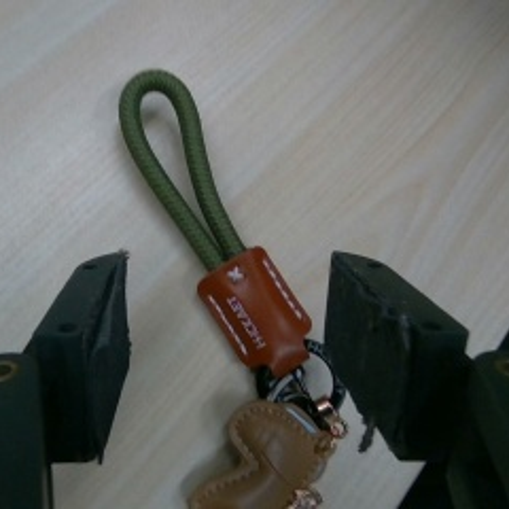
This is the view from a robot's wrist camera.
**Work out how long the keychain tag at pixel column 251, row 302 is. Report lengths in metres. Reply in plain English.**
Based on the photo, the length of the keychain tag at pixel column 251, row 302 is estimated at 0.04 m.

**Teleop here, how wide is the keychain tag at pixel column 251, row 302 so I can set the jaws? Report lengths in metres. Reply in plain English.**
To fit around the keychain tag at pixel column 251, row 302, the fingers should spread 0.02 m.

